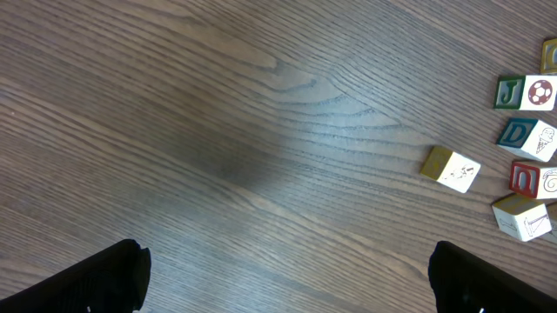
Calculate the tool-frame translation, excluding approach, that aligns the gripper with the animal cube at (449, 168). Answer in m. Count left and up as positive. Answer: [-0.152, -0.047]
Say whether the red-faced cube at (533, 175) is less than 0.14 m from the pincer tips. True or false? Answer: False.
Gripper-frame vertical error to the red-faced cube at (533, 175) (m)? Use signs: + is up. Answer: -0.059
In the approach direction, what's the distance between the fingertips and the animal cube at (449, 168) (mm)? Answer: 150
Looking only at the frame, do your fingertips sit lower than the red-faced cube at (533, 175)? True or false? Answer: True.
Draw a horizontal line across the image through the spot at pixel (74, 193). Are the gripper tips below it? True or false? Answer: True.
